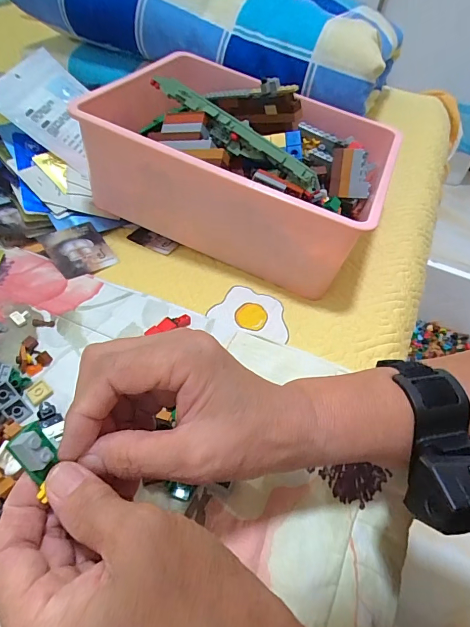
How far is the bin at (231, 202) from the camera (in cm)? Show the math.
Opposite edges: (69, 110), (379, 223)
Real span ≈ 38.3 cm
Apparent span = sqrt((379 - 69)^2 + (223 - 110)^2) = 330 px
Focal length ≈ 390 px
Depth = focal length * real span / apparent span = 390 * 38.3 / 330 = 45.3 cm
